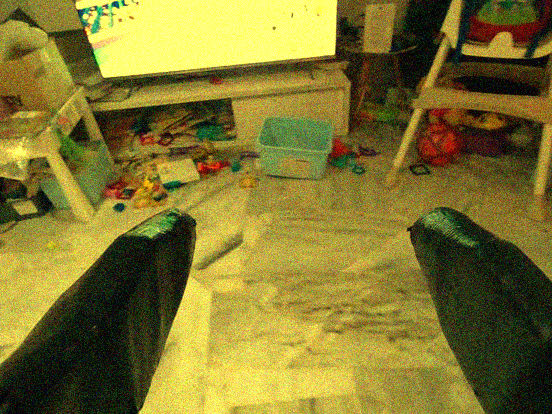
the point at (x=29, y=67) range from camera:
120.0 centimeters.
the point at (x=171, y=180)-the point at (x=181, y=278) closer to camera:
The point at (x=181, y=278).
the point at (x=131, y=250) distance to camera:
7.0 centimeters.
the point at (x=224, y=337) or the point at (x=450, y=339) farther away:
The point at (x=224, y=337).
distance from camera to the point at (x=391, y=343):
92.4 centimeters.
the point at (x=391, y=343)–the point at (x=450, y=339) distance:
93.8 centimeters.
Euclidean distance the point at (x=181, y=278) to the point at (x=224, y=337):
95.4 centimeters.
